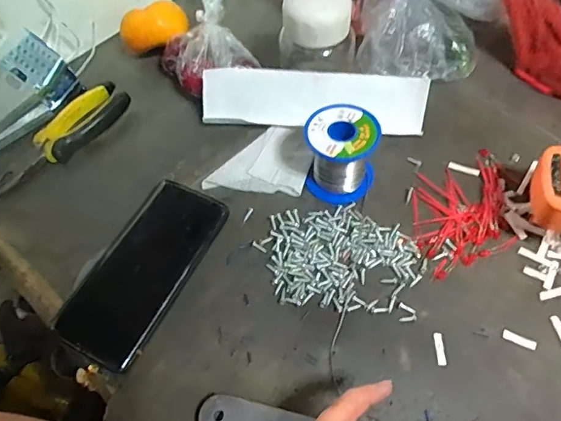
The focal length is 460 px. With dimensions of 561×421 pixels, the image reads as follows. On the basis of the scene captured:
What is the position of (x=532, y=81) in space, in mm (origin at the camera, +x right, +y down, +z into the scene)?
(273, -140, 497)

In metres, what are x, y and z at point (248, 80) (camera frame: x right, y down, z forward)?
(-0.032, -0.128, 0.452)

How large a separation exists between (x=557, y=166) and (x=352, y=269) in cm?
18.1

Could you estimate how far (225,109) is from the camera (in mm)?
460

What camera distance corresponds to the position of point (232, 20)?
62.2cm

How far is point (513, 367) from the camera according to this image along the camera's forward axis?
1.132 ft

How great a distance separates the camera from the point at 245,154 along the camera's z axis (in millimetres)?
452

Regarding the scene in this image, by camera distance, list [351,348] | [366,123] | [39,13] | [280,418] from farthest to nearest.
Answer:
[39,13], [366,123], [351,348], [280,418]

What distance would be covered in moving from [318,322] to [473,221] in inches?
6.57

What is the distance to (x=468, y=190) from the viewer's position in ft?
1.410

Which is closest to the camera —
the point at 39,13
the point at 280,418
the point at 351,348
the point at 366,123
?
the point at 280,418

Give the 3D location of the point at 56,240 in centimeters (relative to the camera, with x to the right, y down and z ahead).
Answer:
(-20.7, 2.8, 42.2)

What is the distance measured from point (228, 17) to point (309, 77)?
22.9 cm

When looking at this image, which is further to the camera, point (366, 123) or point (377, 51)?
point (377, 51)

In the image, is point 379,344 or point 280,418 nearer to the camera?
point 280,418

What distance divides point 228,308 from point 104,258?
0.118 m

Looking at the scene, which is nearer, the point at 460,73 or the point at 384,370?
the point at 384,370

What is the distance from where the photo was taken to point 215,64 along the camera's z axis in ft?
1.519

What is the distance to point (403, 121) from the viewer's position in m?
0.455

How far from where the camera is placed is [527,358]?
1.143ft

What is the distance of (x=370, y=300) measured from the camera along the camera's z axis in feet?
1.226

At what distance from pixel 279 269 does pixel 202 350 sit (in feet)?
0.294

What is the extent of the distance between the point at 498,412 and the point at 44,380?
0.972 meters
